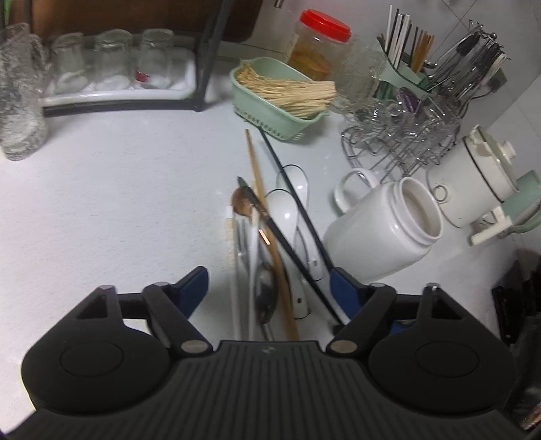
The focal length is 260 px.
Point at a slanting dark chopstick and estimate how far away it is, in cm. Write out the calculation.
Location: (249, 193)
Edges: (237, 177), (339, 323)
Apparent span = √((339 − 237)² + (323 − 177)²) = 178 px
Actual span ≈ 20.6 cm
Depth = focal length × actual span / apparent span = 260 × 20.6 / 178 = 30.1 cm
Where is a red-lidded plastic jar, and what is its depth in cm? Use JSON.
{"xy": [318, 42], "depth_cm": 33.9}
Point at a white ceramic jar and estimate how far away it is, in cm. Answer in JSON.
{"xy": [393, 226], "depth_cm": 20.8}
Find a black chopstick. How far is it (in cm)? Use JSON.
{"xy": [320, 246], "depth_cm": 28.4}
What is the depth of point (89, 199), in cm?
21.9
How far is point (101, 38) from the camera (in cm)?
22.4
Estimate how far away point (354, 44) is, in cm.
36.8
